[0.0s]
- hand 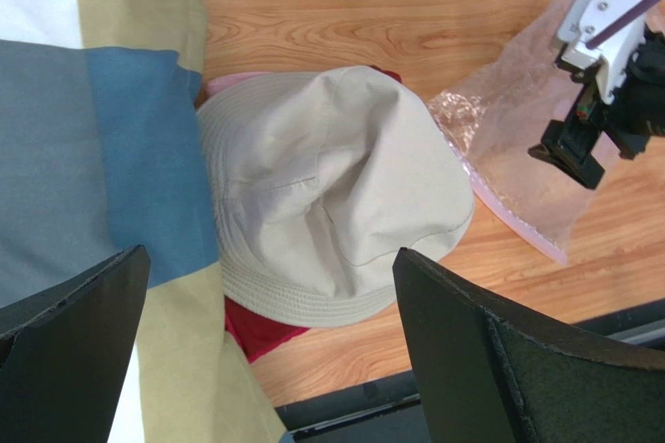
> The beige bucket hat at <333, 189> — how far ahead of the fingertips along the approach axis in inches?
Approx. 5.6 in.
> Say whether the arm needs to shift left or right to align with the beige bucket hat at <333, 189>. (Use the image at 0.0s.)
Right.
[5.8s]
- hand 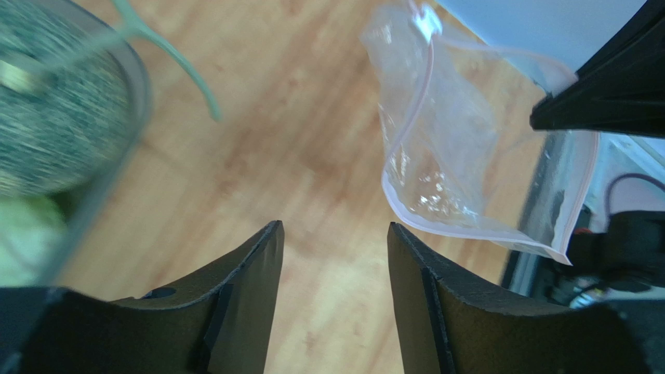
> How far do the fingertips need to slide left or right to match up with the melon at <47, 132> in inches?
6.4 in to the left.
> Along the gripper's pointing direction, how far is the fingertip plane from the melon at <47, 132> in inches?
Approx. 2.4 in.
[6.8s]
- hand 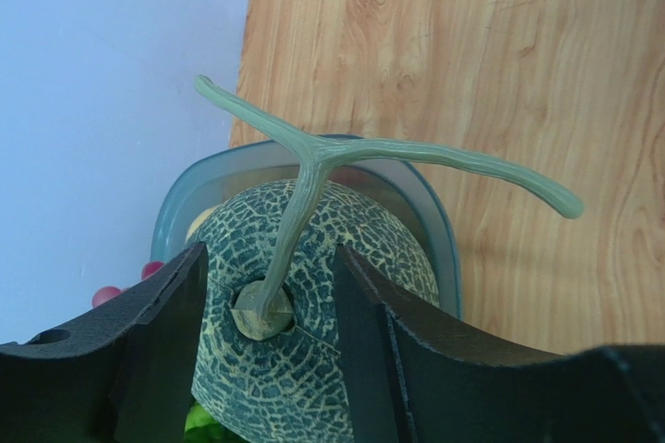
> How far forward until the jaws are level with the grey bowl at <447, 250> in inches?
Approx. 1.2 in.
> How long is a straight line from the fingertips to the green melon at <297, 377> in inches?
Approx. 1.6 in.
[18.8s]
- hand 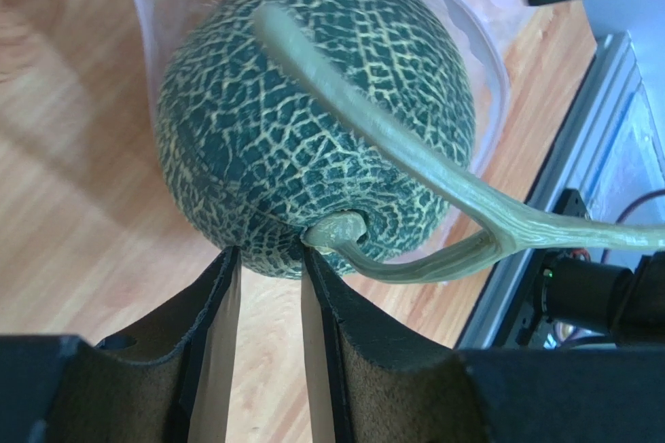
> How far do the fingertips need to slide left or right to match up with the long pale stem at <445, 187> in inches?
1.5 in to the right.
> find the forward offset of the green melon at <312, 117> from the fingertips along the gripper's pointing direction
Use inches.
Approx. 0.7 in.
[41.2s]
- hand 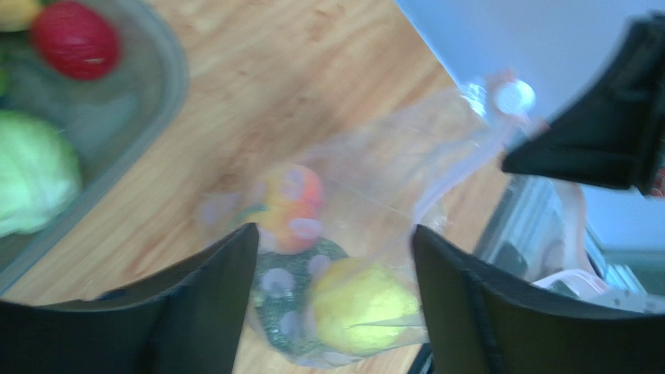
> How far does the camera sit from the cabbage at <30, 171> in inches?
Approx. 9.8 in.
